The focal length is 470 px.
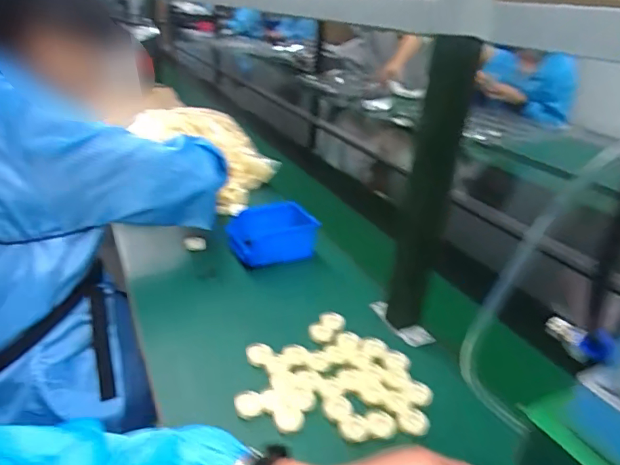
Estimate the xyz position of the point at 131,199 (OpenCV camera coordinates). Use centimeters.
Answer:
(-28.9, -5.3, 73.9)

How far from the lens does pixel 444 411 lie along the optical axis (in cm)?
62.3

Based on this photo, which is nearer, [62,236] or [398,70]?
[62,236]

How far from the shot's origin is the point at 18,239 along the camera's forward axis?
708mm

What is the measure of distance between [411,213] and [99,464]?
0.536 m

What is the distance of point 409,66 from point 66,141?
1994mm

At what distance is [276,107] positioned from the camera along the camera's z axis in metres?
2.259

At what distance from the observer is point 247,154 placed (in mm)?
1124

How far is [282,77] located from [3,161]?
87.80 inches

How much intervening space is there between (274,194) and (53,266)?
0.541 metres

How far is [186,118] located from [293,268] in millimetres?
600

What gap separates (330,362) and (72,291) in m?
0.469

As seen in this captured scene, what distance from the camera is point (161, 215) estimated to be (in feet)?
2.566

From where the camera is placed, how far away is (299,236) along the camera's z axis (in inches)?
32.93

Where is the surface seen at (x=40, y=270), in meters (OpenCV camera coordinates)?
(-0.432, 0.060, 0.720)

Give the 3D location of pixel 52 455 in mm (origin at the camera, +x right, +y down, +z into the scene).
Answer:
(-182, 159, 319)

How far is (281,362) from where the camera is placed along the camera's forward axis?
61.2 centimetres

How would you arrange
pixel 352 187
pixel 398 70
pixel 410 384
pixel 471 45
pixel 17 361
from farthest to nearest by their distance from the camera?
pixel 398 70, pixel 352 187, pixel 17 361, pixel 410 384, pixel 471 45

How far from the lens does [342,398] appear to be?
22.40 inches

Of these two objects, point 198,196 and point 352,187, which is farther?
point 352,187

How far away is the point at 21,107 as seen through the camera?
667 millimetres

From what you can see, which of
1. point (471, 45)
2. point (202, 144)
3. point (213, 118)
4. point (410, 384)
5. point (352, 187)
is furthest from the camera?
point (352, 187)

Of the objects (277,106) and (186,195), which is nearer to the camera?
(186,195)
